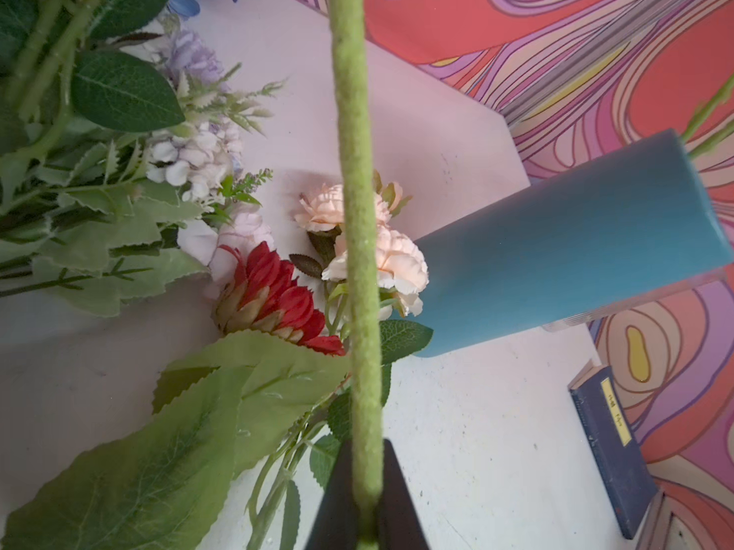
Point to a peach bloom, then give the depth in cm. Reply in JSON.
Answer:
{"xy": [400, 267], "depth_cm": 22.6}

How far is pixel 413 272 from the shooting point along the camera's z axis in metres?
0.23

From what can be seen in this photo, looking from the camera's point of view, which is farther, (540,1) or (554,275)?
(540,1)

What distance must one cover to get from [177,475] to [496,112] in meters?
0.83

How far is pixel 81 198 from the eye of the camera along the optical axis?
0.13 meters

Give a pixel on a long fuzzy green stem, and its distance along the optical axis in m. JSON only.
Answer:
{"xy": [355, 209], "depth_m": 0.062}

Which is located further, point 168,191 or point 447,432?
point 447,432

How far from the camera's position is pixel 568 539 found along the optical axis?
0.37 meters

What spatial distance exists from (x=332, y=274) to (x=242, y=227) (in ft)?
0.22

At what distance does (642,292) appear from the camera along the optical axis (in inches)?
7.64

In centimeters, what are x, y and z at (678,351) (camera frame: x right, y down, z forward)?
(52.8, 12.1, 57.2)

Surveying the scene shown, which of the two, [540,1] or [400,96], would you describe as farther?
[540,1]

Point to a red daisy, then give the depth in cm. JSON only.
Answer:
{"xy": [275, 292], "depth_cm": 17.0}

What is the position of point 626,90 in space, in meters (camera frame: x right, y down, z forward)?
(0.473, -0.315, 0.607)

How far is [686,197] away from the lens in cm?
15.8

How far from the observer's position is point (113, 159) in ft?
0.44

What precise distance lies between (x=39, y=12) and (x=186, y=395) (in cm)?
14.2

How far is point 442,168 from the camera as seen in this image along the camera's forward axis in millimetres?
465

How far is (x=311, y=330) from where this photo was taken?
0.17 m

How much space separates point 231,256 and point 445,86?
1.713ft
